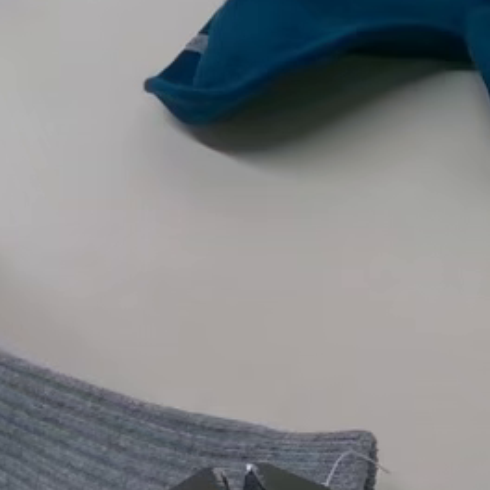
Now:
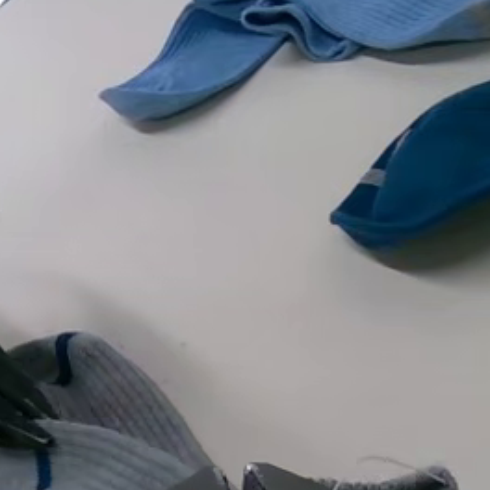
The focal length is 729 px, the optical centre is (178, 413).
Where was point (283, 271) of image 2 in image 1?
[90, 146]
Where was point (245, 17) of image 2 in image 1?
out of view
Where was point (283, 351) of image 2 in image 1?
[81, 237]
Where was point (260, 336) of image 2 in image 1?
[58, 220]
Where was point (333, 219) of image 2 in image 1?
[148, 87]
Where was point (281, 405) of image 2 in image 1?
[73, 299]
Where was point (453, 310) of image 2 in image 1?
[270, 197]
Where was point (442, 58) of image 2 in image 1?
out of view
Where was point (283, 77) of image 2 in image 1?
out of view
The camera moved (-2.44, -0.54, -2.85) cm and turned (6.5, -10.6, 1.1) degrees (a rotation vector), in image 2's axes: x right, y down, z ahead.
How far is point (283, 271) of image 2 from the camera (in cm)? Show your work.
Match in image 1: (90, 146)
Lens distortion: small
Without the rotation = (90, 146) rotated by (-6.5, 10.6, -1.1) degrees = (222, 238)
Shift in x = 222 - 283 = -61 px
Pixels from centre = 222 - 178 = 44 px
Depth = (focal length × move right - pixels from centre × move ahead) / shift = (729 × (-2.44) - 44 × (-2.85)) / (-61) = (-1778.76 - (-125.4)) / (-61) = -1653.36 / (-61) = 27.1 cm
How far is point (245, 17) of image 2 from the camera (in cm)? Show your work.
Match in image 1: out of view, so can't triangulate
Estimated depth ≈ 36.7 cm
